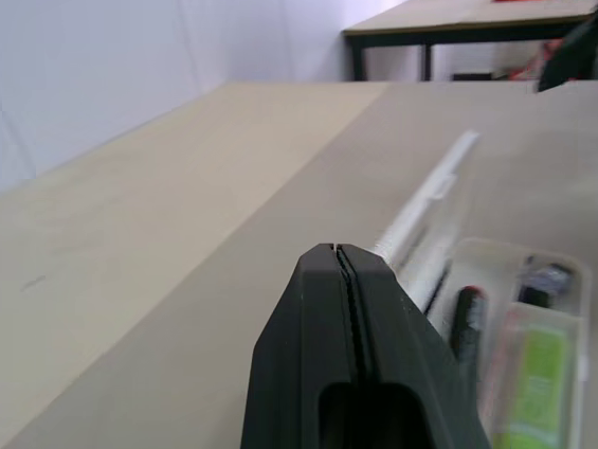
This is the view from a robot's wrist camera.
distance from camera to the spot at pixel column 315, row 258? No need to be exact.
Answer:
Roughly 8 centimeters from the viewpoint.
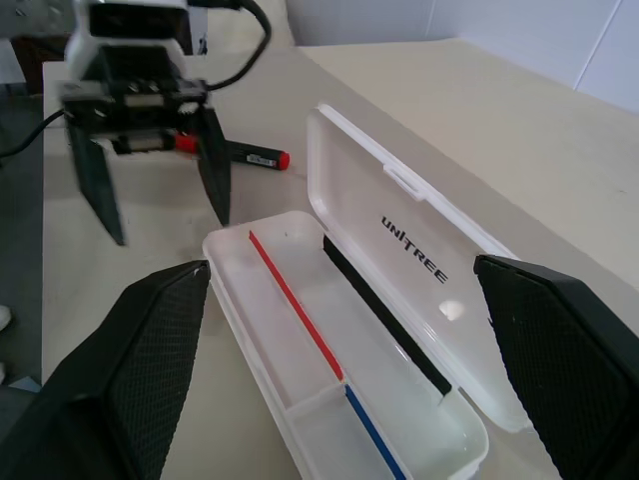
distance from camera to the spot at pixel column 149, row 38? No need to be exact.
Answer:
Roughly 21 centimeters from the viewpoint.
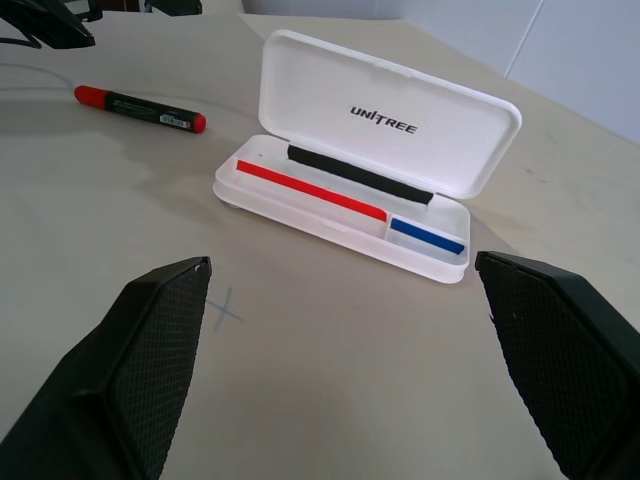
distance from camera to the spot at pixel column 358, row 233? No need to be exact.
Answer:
Roughly 28 centimeters from the viewpoint.
